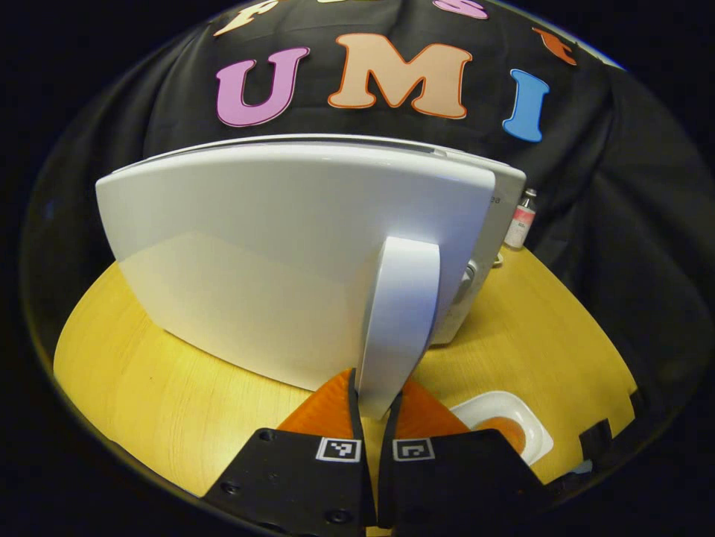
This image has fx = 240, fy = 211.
Input: Which lies at a shorter distance from the camera: the spot at pixel (204, 392) or the spot at pixel (310, 309)?
Output: The spot at pixel (310, 309) is closer to the camera.
Input: Find the real distance, not the image one, between the spot at pixel (433, 129) and the spot at pixel (199, 314).
Output: I'd say 61.1 cm.
Input: Is the gap between the camera and the spot at pixel (299, 418) smaller than 4.8 cm? Yes or no?
Output: no
Input: Ranking the spot at pixel (433, 129) and the spot at pixel (220, 181) by distance from the camera, which comes out farther?
Output: The spot at pixel (433, 129) sits farther back.
Input: depth from camera for the spot at pixel (316, 325)
Output: Somewhere near 12.8 cm.
Input: How far does the camera sit from the spot at pixel (199, 314)?
Output: It's 16.0 cm away.
